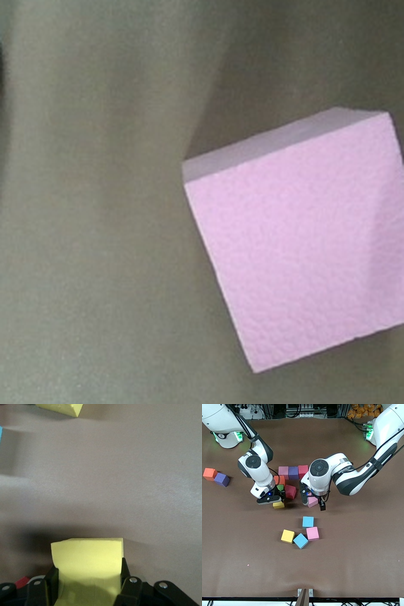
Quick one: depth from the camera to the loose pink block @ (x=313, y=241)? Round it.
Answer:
Somewhere near 0.19 meters.
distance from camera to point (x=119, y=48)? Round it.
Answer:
Point (x=119, y=48) sits about 0.24 meters away.
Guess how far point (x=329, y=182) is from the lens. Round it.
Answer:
Its depth is about 0.18 meters.
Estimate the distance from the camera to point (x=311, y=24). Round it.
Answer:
The camera is 0.24 meters from point (x=311, y=24).
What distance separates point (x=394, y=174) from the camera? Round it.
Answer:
It's roughly 0.18 meters from the lens.
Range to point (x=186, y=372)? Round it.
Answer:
It's about 0.26 meters away.
